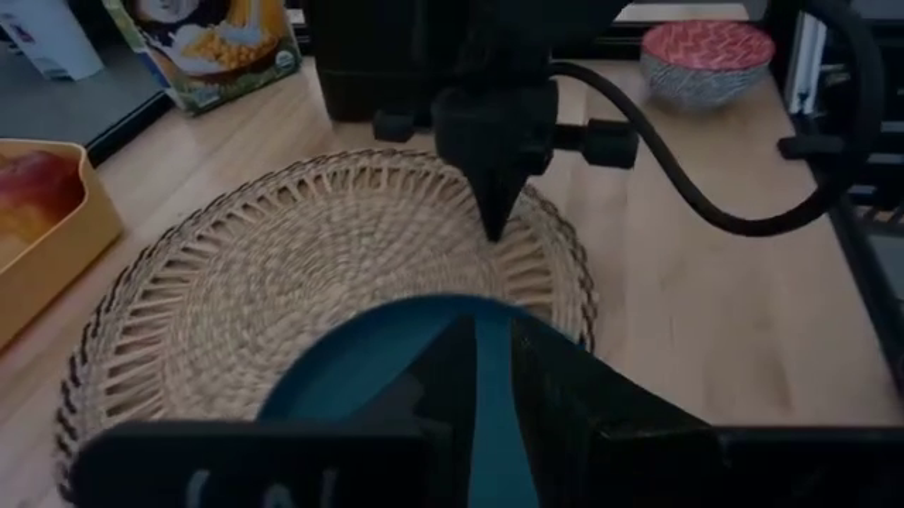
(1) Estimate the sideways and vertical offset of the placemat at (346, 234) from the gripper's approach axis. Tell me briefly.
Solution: Go 10.3 centimetres left and 5.9 centimetres down.
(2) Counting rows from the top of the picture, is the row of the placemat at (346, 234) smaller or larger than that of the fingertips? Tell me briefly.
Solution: The row number is smaller for the placemat at (346, 234).
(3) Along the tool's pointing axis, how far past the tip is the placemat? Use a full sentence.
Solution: To be level with the placemat, the gripper must still advance 27.6 centimetres.
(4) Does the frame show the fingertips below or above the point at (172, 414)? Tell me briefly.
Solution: The fingertips appear above the point at (172, 414) in the frame.
